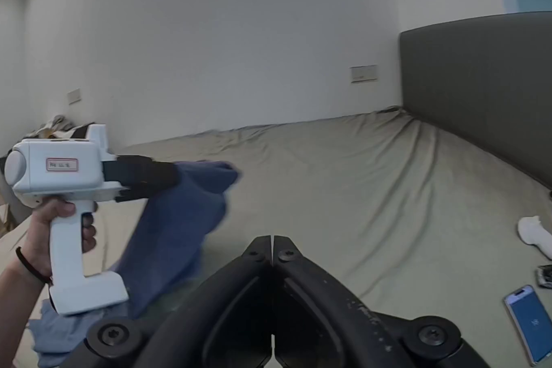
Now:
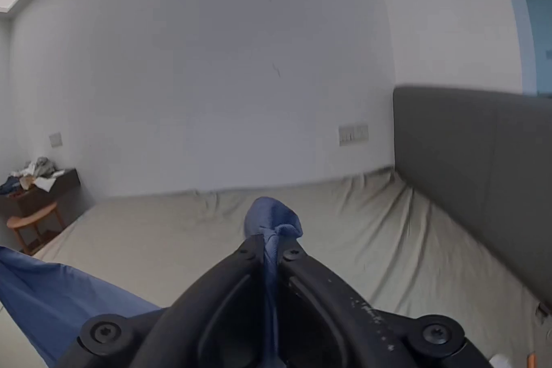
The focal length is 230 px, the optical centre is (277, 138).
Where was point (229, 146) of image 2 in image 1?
[250, 85]
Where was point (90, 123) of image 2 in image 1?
[111, 74]
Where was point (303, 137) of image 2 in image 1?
[318, 75]
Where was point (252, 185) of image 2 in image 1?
[270, 122]
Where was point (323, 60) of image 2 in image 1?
[334, 8]
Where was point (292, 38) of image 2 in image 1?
out of view
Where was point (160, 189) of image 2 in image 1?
[181, 132]
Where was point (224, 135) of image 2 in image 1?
[245, 75]
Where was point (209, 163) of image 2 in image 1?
[230, 102]
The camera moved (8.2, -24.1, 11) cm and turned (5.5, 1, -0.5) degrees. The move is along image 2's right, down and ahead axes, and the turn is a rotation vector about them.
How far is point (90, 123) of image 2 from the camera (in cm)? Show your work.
Same point in image 1: (111, 74)
Lens distortion: too large to triangulate
Depth by eye ~ 126.9 cm
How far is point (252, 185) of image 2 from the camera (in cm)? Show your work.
Same point in image 1: (270, 122)
Lens distortion: small
With the camera's turn undone = (270, 122) rotated by (-5.5, -1, 0.5) degrees = (266, 144)
Disparity in y = 144 - 185 = -41 px
Pixels from centre = 144 - 138 = 6 px
Depth = (focal length * move down - pixels from centre * move ahead) / disparity = (230 * (-24.1) - 6 * 11) / (-41) = (-5543 - 66) / (-41) = -5609 / (-41) = 136.8 cm
